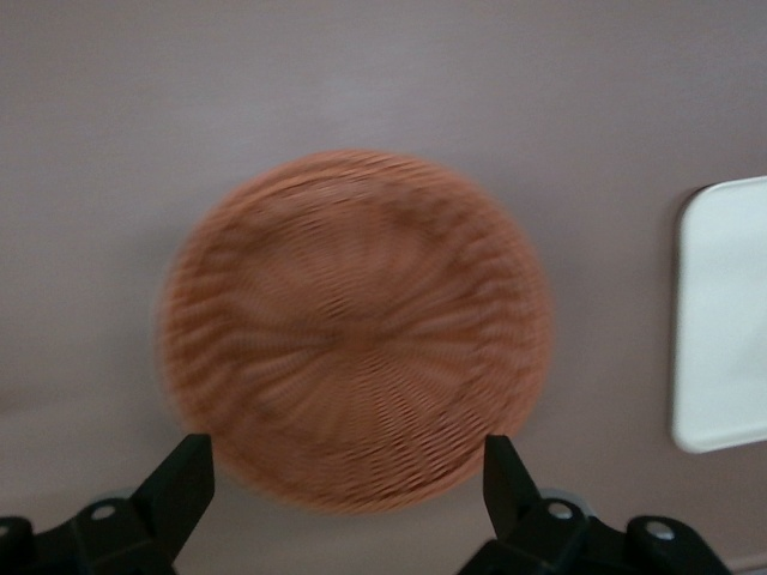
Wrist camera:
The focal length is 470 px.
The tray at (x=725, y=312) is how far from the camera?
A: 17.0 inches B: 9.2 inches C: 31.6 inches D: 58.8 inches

A

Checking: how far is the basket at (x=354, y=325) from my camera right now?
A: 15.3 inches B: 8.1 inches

A

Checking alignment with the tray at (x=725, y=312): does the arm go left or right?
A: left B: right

B

